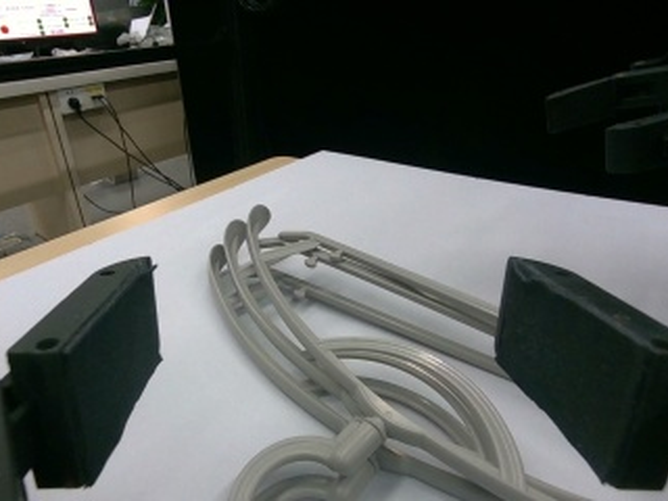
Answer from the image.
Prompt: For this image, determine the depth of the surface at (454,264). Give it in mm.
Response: about 427 mm

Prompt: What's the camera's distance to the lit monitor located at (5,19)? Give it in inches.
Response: about 70 in

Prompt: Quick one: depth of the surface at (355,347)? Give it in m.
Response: about 0.28 m

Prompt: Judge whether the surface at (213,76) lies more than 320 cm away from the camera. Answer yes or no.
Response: no

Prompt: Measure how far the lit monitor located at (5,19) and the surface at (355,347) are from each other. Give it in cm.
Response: about 232 cm

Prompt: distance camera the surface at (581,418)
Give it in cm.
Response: about 8 cm

